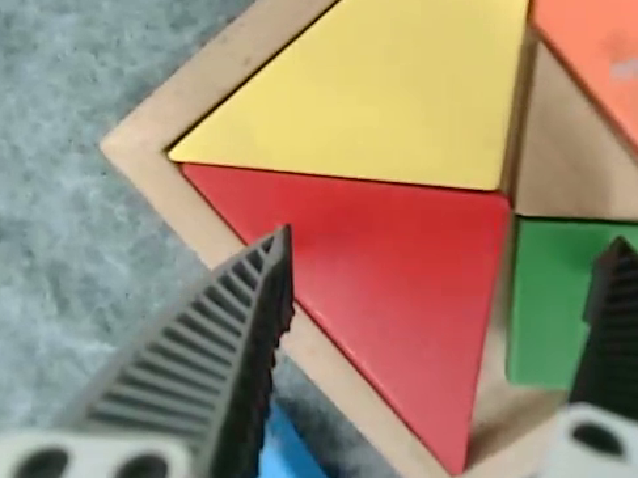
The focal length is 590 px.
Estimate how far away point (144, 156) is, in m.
0.113
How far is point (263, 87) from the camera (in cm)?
10.8
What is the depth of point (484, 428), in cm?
13.6
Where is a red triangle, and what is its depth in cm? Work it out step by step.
Pixel: (384, 290)
Endpoints: (317, 322), (463, 191)
Size in pixels = √((463 - 317)² + (322 - 191)²) = 196 px
Actual size ≈ 4.1 cm
Depth = focal length × actual size / size in pixels = 590 × 4.1 / 196 = 12.3 cm
